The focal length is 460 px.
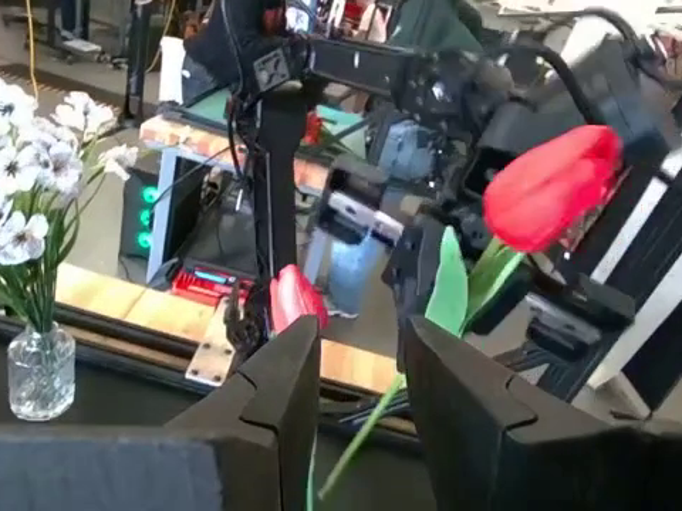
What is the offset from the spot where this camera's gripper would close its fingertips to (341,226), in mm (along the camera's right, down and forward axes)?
(-6, -39, 193)

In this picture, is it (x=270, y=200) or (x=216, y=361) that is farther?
(x=216, y=361)

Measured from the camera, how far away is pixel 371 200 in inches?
11.17

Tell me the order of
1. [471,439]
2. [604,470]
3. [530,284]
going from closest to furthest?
1. [604,470]
2. [471,439]
3. [530,284]

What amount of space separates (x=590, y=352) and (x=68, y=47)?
6.213 metres

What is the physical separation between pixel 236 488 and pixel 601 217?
3418 mm

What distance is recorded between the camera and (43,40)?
4984mm

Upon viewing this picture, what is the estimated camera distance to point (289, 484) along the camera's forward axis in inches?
2.54

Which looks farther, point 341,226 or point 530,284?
point 341,226

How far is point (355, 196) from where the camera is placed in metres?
0.284

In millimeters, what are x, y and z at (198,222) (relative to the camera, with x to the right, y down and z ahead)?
(-711, -166, 2268)

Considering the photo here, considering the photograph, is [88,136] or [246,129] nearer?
[88,136]

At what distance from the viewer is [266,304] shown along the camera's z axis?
1.783 ft

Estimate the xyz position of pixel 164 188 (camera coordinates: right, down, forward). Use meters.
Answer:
(-0.634, -0.242, 1.628)

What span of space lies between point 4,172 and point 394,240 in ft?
0.940

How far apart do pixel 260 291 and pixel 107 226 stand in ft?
7.580

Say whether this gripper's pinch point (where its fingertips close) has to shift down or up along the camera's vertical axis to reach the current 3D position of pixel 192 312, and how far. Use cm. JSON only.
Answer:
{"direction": "down", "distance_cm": 7.0}

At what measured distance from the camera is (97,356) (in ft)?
1.904

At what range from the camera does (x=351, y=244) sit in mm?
314

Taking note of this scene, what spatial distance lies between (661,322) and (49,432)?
9.198 ft

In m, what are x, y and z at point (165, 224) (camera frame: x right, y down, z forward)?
(-0.663, -0.115, 1.716)

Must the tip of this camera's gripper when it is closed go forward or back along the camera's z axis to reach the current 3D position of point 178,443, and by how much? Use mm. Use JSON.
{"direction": "back", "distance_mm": 75}

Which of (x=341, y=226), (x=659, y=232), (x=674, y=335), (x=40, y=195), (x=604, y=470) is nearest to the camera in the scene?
(x=604, y=470)

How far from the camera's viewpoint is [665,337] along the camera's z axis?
7.730ft

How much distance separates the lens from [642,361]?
246.0 cm

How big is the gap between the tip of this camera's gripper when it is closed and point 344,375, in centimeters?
60.2

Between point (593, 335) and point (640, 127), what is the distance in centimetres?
12.3
